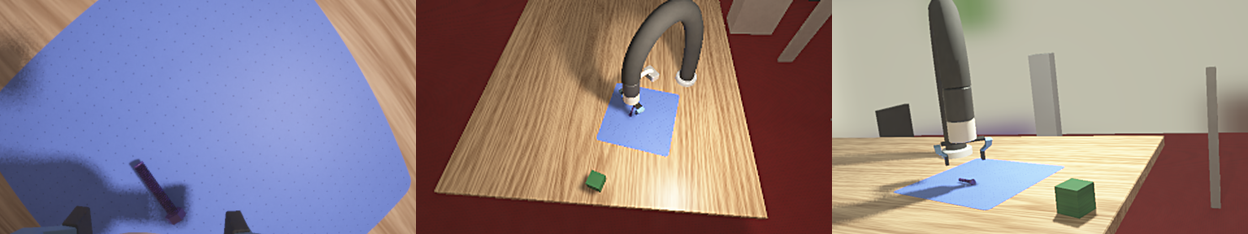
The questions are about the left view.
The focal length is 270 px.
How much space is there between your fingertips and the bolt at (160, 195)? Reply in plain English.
Straight-line range from the fingertips to the bolt at (160, 195): 4.3 cm.

